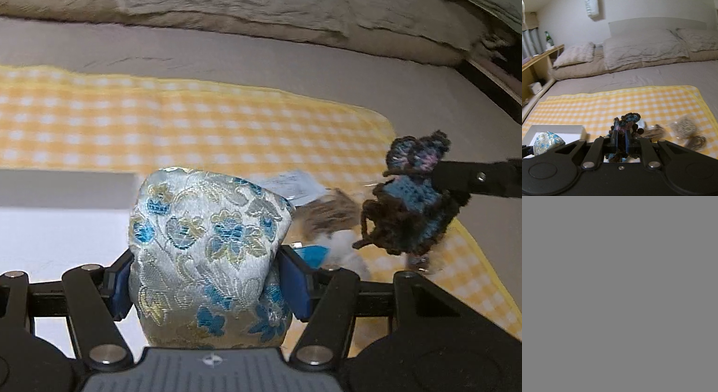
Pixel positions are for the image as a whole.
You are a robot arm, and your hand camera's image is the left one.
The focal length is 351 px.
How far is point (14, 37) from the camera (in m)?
0.593
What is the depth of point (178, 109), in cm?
53.2
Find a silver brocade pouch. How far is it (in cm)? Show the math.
Pixel: (212, 245)
Opposite edges: (133, 256), (273, 260)
Apparent size = sqrt((273 - 133)^2 + (260 - 256)^2) = 140 px
Actual size ≈ 4.8 cm
Depth = focal length * actual size / apparent size = 351 * 4.8 / 140 = 12.0 cm
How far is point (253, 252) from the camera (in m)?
0.115
